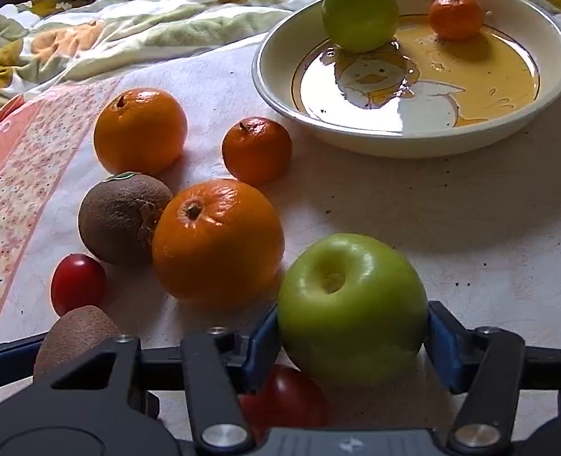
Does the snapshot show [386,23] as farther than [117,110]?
Yes

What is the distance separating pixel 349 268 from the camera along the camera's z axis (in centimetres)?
12.3

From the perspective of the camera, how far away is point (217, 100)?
0.31 meters

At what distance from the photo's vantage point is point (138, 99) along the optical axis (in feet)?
0.80

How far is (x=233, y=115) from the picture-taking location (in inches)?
11.32

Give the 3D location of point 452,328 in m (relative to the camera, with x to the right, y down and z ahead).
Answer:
(0.044, 0.027, 0.103)

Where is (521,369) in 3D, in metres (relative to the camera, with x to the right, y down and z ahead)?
(0.048, 0.030, 0.074)

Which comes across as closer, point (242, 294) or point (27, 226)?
point (242, 294)

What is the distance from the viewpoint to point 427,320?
0.12m

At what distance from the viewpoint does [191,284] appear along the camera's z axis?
17.2 centimetres

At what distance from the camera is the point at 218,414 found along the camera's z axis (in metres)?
0.07

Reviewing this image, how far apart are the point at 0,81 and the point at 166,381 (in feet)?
3.90

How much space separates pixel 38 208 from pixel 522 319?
1.045 feet

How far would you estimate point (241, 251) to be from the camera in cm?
16.9

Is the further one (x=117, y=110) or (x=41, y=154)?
(x=41, y=154)

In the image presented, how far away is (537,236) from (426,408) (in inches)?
3.70

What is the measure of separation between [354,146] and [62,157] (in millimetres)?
250
